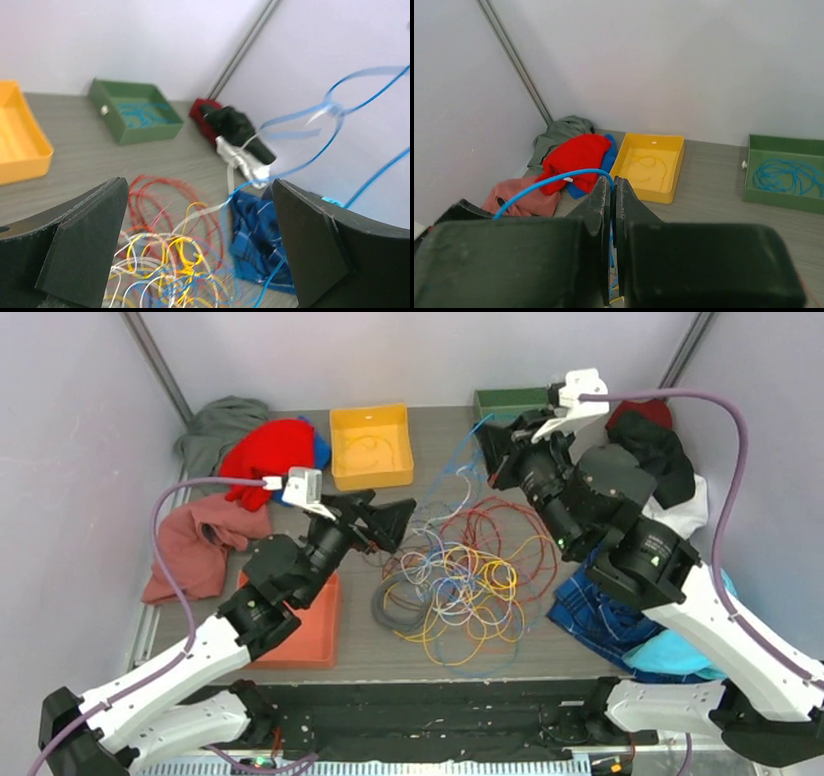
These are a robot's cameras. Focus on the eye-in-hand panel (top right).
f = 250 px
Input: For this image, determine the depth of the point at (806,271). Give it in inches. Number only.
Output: 19.2
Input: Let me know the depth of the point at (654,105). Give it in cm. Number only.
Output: 76.5
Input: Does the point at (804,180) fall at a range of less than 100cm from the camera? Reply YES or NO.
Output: YES.
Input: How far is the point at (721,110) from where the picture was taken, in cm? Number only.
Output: 67.9
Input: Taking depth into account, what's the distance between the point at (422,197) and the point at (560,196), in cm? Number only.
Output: 36.0
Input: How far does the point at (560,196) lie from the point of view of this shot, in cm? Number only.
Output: 76.2
